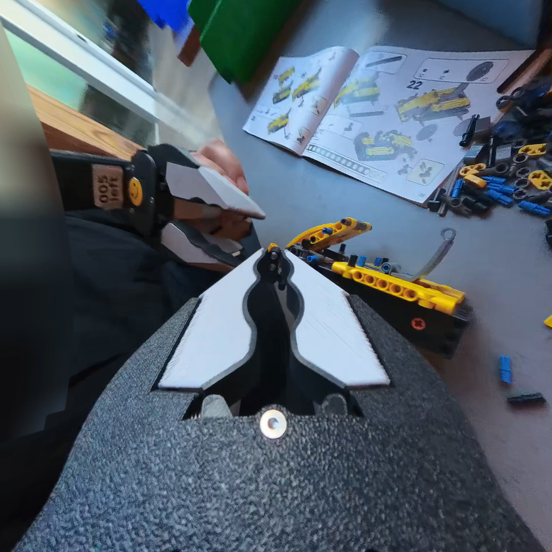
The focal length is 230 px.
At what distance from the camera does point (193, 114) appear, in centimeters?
Roughly 280.6 cm from the viewpoint.

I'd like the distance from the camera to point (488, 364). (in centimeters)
Estimated at 15.5 cm.

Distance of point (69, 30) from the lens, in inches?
135.2 in, roughly.

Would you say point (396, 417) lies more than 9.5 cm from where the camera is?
Nope

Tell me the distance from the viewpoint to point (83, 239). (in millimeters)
Maybe 293 mm.

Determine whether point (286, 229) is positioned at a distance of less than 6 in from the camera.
Nope

